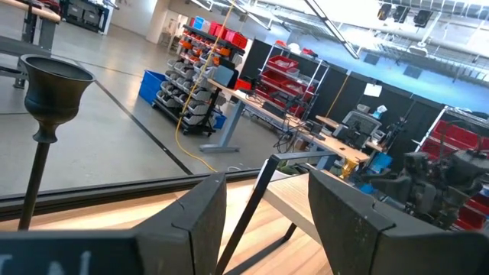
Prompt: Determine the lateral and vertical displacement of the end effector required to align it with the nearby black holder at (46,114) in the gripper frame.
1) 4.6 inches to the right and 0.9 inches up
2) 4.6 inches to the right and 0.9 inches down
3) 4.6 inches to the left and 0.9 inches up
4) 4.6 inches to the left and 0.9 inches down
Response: 3) 4.6 inches to the left and 0.9 inches up

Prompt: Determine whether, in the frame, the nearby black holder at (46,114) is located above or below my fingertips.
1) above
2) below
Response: 1) above

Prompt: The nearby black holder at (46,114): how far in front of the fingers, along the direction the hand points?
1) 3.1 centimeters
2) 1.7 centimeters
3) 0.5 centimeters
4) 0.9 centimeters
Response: 1) 3.1 centimeters

